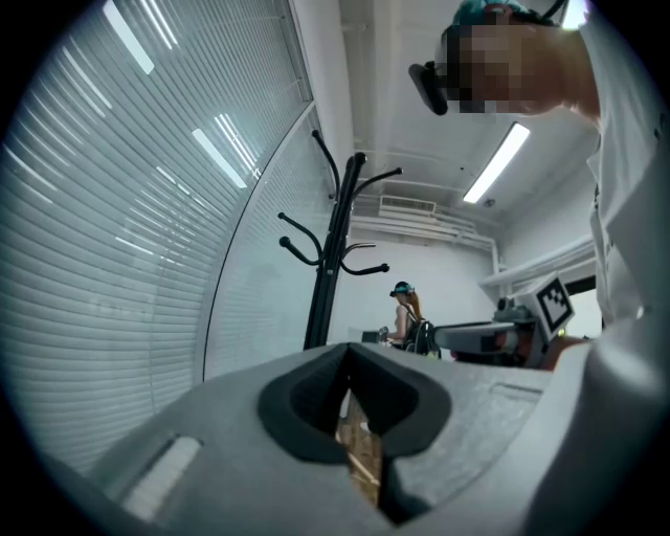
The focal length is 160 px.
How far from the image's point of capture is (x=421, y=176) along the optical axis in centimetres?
242.3

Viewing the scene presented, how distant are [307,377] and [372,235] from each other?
3.417 metres

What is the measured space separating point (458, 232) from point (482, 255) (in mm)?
990

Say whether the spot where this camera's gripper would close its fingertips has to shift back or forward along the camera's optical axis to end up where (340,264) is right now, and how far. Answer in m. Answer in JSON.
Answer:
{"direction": "forward", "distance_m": 0.276}

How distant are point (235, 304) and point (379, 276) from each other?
2.786 meters

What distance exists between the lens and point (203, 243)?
1.268 feet

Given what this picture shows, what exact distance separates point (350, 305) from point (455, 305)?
214.5 centimetres

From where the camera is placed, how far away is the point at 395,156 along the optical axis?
2.214m

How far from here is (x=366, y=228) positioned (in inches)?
121.84

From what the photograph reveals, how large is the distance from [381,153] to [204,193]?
2.709m

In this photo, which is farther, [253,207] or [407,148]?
[407,148]

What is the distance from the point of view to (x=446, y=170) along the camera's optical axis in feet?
7.146

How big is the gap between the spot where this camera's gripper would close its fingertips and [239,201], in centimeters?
60.6

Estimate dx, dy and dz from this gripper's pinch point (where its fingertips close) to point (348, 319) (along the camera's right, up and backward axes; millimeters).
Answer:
(164, -932, -2729)

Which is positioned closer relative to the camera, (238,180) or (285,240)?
(285,240)

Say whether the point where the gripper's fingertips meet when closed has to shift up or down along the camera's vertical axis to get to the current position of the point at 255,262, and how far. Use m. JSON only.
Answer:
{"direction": "up", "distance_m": 0.073}

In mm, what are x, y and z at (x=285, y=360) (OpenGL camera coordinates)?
(-31, -54, -80)

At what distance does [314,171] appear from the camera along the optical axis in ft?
3.724

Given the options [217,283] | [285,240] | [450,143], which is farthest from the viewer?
[450,143]

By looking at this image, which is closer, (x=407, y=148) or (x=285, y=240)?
(x=285, y=240)

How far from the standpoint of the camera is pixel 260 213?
0.618 meters

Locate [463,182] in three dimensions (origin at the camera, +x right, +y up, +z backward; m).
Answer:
(2.283, 1.549, -2.253)

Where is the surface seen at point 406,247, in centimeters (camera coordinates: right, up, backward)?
(143.8, 40.9, -318.3)

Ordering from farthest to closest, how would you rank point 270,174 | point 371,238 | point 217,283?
point 371,238, point 270,174, point 217,283

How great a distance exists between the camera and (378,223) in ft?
9.513

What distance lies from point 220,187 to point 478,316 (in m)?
4.113

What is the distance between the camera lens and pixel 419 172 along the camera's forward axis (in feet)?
7.732
